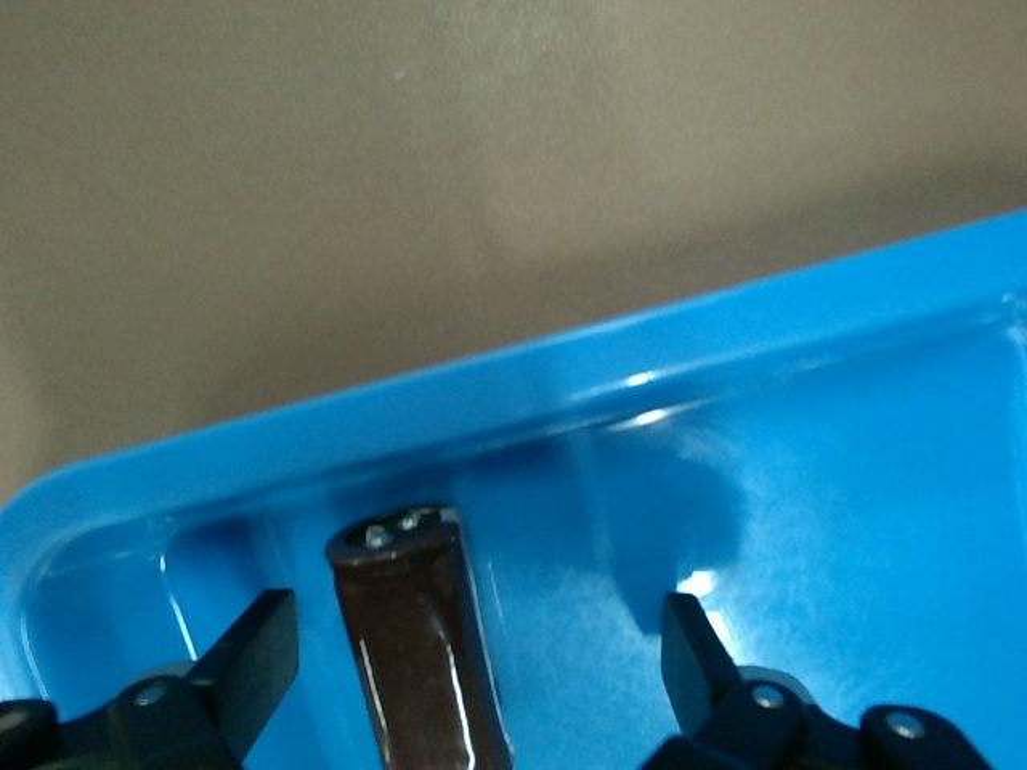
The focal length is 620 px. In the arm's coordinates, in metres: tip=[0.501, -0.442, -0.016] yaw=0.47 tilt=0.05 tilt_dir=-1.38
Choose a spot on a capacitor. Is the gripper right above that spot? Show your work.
Capacitor: at (414, 642)
Going straight down, the gripper lands at: (479, 626)
Error right in the image ≈ -0.010 m
Error up in the image ≈ 0.018 m, ignoring height (the point only appears below the landing spot because of the viewpoint)
Image right, in the arm's axes = (cos(yaw), sin(yaw)) = (cos(0.47), sin(0.47)) = (0.892, 0.453)
Image up, in the arm's axes = (-sin(yaw), cos(yaw)) = (-0.453, 0.892)
Move = error right * image right + error up * image up = -0.010 * (0.892, 0.453) + 0.018 * (-0.453, 0.892) = (-0.017, 0.012) m
Target = tip + move = (0.501, -0.442) + (-0.017, 0.012) = (0.484, -0.430) m
Length of the move = sqrt((-0.017)^2 + 0.012^2) = 0.021 m
Lined up (within 0.02 m)? 0.021 >= 0.02, so no
